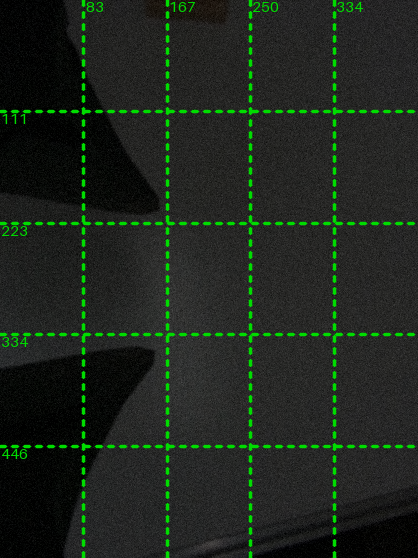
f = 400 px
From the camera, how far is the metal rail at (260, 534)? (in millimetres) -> Around 387 millimetres.
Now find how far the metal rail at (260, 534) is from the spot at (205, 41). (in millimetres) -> Looks like 483 millimetres.
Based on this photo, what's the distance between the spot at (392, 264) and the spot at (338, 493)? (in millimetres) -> Somewhere around 240 millimetres.
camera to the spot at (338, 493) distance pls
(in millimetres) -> The depth is 399 millimetres.
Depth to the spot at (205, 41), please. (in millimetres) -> 375 millimetres from the camera.
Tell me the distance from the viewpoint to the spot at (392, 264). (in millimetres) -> Around 407 millimetres.
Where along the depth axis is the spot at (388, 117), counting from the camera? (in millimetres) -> 406 millimetres, roughly.
